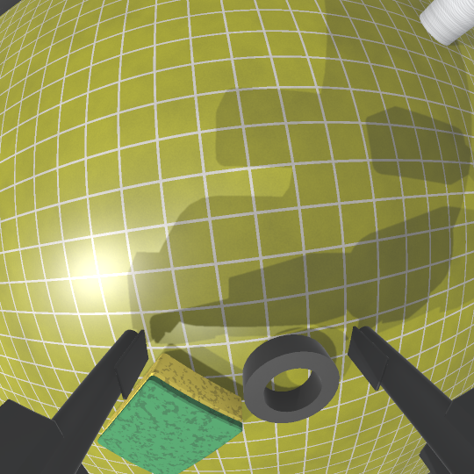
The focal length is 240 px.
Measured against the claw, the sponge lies left.
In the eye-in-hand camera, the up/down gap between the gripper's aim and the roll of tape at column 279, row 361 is 4 millimetres down.
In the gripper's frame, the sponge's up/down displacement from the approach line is 37 millimetres down.
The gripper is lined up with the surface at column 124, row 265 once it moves 68 millimetres to the left and 39 millimetres up.
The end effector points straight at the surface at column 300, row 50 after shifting 31 millimetres to the right and 167 millimetres up.
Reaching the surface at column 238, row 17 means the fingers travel 6 millimetres to the left, 195 millimetres up and 18 millimetres forward.
